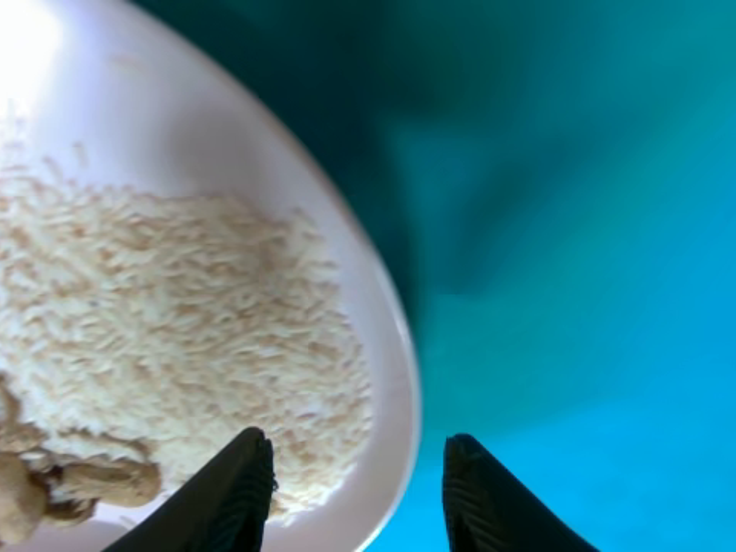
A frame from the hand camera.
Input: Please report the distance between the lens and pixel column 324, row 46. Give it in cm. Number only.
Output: 9.0
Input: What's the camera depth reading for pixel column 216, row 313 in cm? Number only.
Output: 11.1
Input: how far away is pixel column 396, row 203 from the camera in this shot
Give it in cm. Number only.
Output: 10.4
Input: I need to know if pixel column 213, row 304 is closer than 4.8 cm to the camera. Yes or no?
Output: no
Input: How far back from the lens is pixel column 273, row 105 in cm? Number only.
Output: 9.6
